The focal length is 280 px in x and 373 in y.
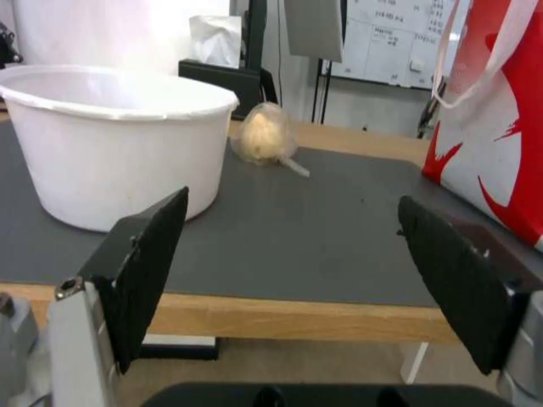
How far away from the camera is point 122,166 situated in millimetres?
242

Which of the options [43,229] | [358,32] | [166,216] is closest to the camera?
[166,216]

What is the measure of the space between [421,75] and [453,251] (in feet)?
10.922

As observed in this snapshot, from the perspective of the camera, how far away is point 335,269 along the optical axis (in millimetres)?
282

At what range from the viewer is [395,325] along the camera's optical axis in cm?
25.5

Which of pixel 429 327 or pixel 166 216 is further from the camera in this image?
pixel 429 327

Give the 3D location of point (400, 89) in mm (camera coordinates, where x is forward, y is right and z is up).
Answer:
(3061, 1445, 968)

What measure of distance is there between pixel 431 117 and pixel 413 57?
3.145 feet

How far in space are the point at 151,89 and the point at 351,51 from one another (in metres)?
2.742

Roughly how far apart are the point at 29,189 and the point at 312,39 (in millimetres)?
1834

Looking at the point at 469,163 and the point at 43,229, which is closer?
the point at 43,229

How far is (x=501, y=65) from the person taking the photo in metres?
0.333

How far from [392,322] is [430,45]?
3237mm

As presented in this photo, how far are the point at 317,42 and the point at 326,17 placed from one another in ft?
0.510

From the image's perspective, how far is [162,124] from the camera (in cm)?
23.8

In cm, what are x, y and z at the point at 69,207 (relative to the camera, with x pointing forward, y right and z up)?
(26.3, -19.5, -0.3)

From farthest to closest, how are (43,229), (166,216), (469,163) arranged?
1. (469,163)
2. (43,229)
3. (166,216)

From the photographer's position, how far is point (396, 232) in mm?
353

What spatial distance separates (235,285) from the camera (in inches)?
9.61

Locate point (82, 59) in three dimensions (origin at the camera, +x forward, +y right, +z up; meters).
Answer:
(0.759, -0.527, 0.303)

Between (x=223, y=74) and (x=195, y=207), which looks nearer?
(x=195, y=207)

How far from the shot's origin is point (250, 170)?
1.479 ft

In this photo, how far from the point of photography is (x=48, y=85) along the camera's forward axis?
0.319m
